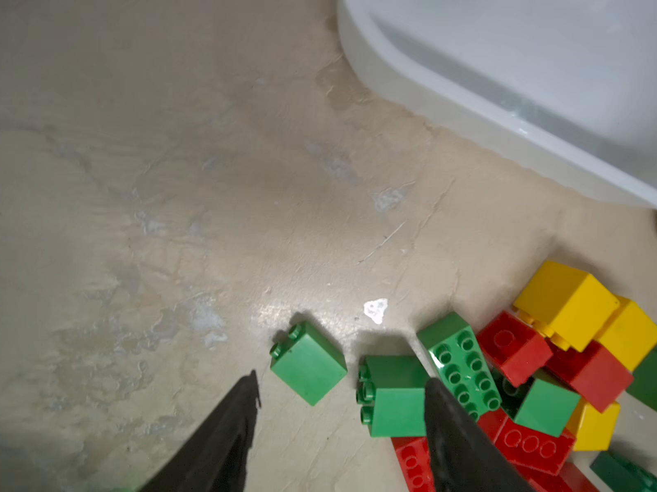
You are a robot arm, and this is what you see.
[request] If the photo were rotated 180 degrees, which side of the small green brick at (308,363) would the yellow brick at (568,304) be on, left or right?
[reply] left
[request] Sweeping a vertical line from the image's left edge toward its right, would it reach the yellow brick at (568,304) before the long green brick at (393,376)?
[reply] no
